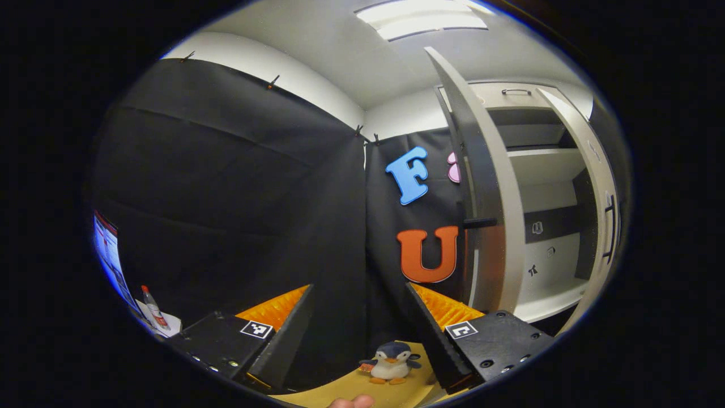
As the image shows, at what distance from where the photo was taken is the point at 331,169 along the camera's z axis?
844 mm

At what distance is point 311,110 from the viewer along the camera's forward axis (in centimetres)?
75.2

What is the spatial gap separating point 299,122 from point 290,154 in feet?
0.624

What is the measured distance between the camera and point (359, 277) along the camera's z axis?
2.882 feet

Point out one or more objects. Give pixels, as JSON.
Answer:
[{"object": "small red-capped bottle", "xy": [153, 309]}, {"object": "toy penguin", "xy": [391, 361]}, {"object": "lit screen", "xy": [106, 249]}]

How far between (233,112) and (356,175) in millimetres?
731

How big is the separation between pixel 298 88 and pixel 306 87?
9.0 centimetres

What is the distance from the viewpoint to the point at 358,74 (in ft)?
4.073

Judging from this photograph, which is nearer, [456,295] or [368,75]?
[456,295]

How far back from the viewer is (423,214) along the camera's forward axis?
2.947 feet

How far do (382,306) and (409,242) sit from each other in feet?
1.395

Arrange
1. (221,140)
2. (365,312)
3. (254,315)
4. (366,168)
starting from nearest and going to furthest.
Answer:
(254,315)
(221,140)
(365,312)
(366,168)

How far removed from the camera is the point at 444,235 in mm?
803

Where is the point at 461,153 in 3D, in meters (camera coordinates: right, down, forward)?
(0.223, -0.134, 0.343)

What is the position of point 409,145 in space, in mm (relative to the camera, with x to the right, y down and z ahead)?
(293, -420, 1014)

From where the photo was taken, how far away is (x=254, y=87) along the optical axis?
487 mm

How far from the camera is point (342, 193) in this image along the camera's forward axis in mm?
885

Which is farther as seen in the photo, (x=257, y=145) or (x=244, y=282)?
(x=257, y=145)
